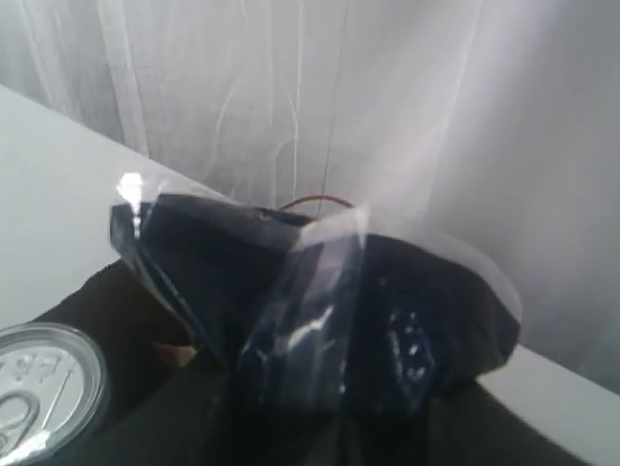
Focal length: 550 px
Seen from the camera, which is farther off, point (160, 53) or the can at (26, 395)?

The farther one is point (160, 53).

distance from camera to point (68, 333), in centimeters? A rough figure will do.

Roughly 29 centimeters from the viewpoint.

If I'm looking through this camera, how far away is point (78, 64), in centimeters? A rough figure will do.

106 centimeters, roughly.

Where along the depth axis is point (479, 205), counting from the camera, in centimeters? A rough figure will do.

Looks like 66 centimeters.

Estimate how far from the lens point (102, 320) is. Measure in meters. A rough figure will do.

0.31 meters, roughly.

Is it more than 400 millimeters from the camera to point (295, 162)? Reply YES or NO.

YES.

